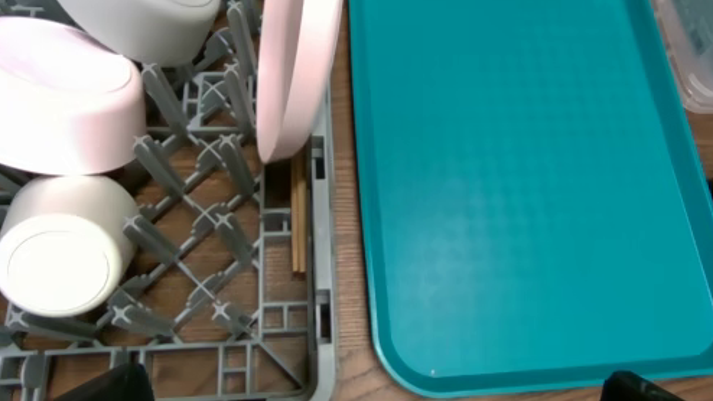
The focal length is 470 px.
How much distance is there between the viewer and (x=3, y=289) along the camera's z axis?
0.777 feet

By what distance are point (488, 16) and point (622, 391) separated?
0.442 metres

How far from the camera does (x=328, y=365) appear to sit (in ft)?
0.795

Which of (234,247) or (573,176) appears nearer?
(234,247)

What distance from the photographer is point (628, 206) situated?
1.297 ft

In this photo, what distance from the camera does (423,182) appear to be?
0.392 meters

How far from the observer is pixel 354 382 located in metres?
0.334

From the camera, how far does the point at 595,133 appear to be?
1.380 feet

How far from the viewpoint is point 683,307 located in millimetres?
366

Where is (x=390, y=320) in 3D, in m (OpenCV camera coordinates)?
(0.026, 0.091, 0.349)

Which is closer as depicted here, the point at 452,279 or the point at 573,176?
the point at 452,279

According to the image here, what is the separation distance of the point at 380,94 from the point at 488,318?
0.696ft

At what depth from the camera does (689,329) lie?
0.360 m

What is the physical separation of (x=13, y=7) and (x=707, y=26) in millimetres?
585

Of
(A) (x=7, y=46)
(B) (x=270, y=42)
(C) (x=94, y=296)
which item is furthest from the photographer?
(B) (x=270, y=42)

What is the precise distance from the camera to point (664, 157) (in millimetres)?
416

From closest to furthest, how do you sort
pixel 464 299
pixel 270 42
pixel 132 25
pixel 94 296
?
pixel 94 296, pixel 132 25, pixel 464 299, pixel 270 42

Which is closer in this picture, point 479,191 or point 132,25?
point 132,25

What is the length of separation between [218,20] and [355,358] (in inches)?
12.29

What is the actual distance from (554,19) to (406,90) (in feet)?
0.586

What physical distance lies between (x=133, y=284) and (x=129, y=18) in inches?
7.00

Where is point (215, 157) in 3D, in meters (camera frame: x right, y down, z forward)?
(-0.107, -0.032, 0.365)

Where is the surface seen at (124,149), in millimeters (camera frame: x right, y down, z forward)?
(-153, -34, 318)
